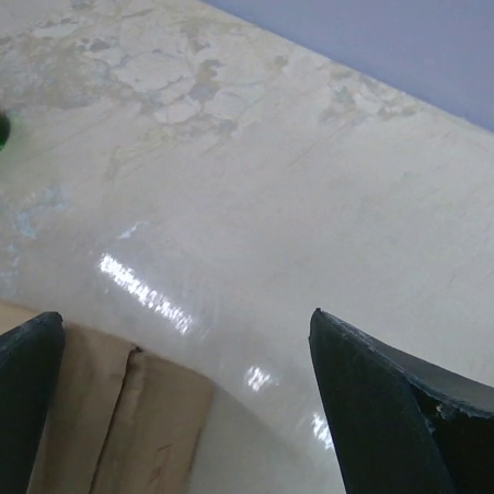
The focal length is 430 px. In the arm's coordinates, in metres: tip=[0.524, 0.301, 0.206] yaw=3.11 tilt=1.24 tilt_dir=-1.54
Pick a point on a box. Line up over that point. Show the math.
Box: at (128, 413)
Going straight down, the gripper lands at: (224, 379)
Error right in the image ~ -0.020 m
Error up in the image ~ -0.030 m
Image right, in the arm's axes = (cos(yaw), sin(yaw)) = (cos(3.11), sin(3.11)) = (-1.000, 0.032)
Image up, in the arm's axes = (-sin(yaw), cos(yaw)) = (-0.032, -1.000)
Move = error right * image right + error up * image up = -0.020 * (-1.000, 0.032) + (-0.030) * (-0.032, -1.000) = (0.021, 0.029) m
New position = tip + move = (0.524, 0.301) + (0.021, 0.029) = (0.545, 0.330) m
Length of the move = sqrt(0.021**2 + 0.029**2) = 0.036 m
Lined up to begin with (within 0.02 m)? 0.036 >= 0.02, so no
